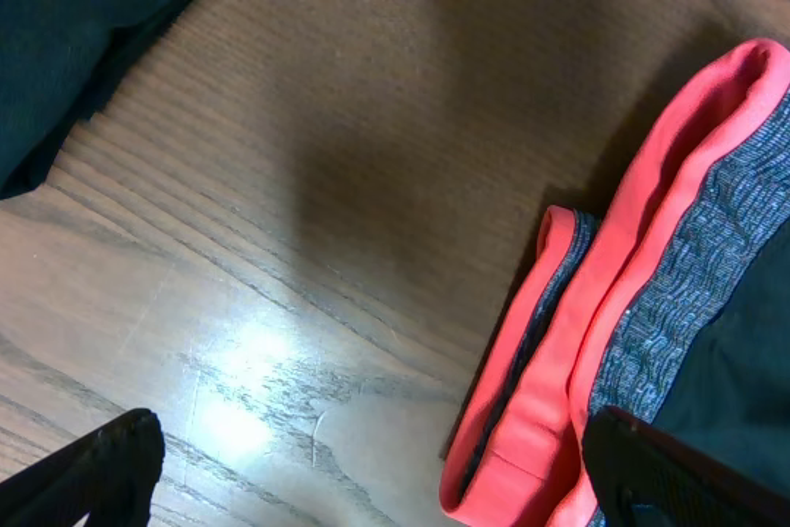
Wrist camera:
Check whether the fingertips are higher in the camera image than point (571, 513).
yes
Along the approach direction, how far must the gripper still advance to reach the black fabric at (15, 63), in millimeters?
about 85mm
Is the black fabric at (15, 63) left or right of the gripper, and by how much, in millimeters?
left 109mm
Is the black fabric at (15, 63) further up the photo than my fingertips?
yes
